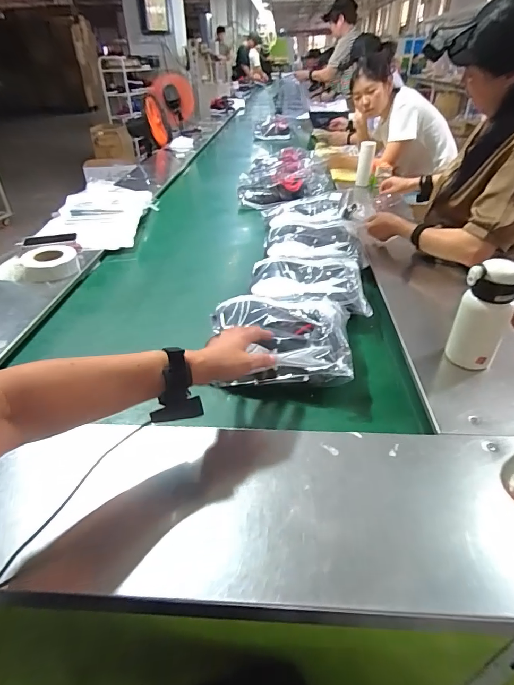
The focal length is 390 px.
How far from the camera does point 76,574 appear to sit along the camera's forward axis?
17.53 inches

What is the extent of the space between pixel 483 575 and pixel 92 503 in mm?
468

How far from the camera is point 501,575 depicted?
429 mm

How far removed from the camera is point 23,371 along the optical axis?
1.366 ft

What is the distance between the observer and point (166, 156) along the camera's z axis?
260.7cm

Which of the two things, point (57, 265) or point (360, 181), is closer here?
point (57, 265)

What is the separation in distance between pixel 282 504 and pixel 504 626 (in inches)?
10.08

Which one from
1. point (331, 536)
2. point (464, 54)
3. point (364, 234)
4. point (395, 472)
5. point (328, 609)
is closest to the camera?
point (328, 609)

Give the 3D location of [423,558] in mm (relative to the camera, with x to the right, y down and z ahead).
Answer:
(191, 247, 447)

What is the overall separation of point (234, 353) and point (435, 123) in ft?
6.12

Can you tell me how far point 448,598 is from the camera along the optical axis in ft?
1.35

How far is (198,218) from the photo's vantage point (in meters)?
1.59

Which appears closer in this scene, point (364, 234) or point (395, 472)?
point (395, 472)

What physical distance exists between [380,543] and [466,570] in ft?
0.30

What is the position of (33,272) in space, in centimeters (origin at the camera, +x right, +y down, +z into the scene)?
(-60.0, -18.8, 105.1)

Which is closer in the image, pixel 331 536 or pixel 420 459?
pixel 331 536

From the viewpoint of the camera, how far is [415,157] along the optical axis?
6.266 feet

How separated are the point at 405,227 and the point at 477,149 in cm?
25.6

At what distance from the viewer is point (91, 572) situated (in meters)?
0.45

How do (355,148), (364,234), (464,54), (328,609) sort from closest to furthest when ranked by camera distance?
(328,609) < (464,54) < (364,234) < (355,148)

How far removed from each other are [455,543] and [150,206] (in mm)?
1513

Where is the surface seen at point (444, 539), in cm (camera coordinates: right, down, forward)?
(22.1, 23.3, 46.3)

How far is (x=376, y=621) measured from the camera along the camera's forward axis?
40.7 cm
